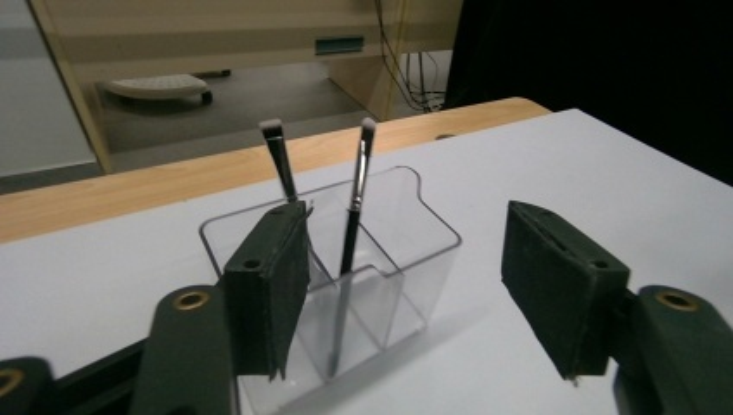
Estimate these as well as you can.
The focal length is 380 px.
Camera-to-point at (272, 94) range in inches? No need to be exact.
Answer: Approx. 76 inches
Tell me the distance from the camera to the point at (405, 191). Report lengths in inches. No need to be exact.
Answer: Approx. 9 inches
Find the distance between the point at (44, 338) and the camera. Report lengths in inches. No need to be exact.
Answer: Approx. 9 inches
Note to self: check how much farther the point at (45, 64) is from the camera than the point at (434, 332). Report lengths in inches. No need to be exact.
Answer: Approx. 30 inches
